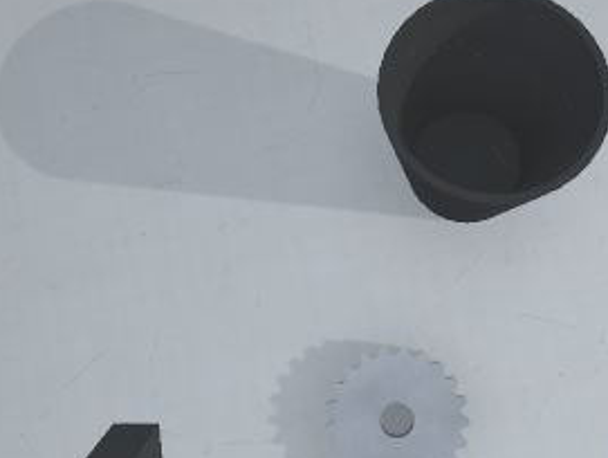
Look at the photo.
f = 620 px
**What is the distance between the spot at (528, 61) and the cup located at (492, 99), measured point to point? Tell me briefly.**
About 3.3cm.

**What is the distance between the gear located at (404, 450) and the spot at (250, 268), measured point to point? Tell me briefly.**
About 9.6cm.

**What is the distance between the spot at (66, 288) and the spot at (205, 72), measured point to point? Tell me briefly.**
About 11.1cm.

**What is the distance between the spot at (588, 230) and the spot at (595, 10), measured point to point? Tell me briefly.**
About 10.4cm.

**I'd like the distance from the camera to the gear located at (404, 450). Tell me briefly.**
Close to 23.1cm.

